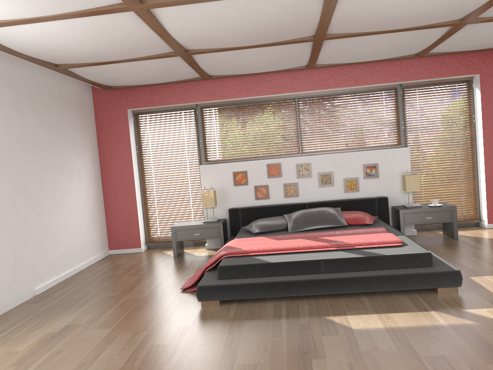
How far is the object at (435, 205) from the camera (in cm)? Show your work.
Edges: (428, 205), (442, 205)
Real span ≈ 19.0 cm
Span in pixels = 442 − 428 = 14 px
Focal length ≈ 430 px
Distance from the camera = focal length × real span ÷ span in pixels = 430 × 19.0 ÷ 14 = 583.6 cm
